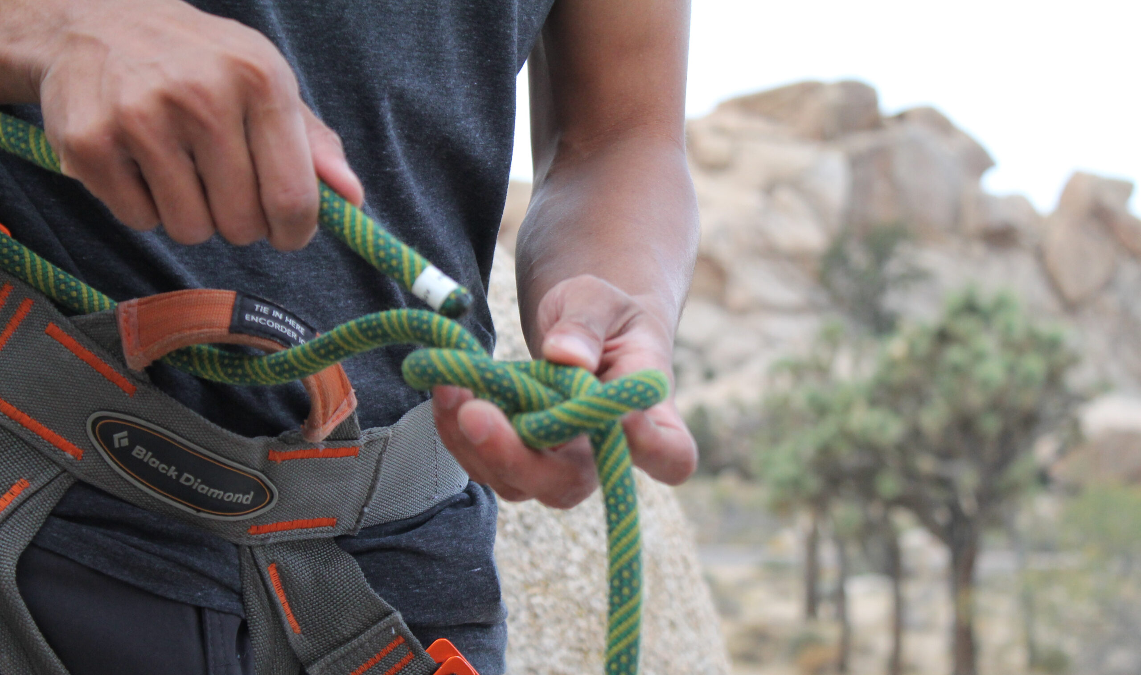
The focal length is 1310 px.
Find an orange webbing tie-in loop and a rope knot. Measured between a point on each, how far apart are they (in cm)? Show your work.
Orange webbing tie-in loop: at (214, 325), depth ≈ 38.6 cm
Rope knot: at (539, 392), depth ≈ 35.8 cm
Difference across the image ≈ 9.8 cm
Depth difference = 38.6 − 35.8 = 2.8 cm
Total distance = √(difference across the image² + depth difference²) = √(9.8² + 2.8²) = 10.2 cm
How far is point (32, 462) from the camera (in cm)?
38.4
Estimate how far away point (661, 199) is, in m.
0.481
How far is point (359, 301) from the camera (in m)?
0.440
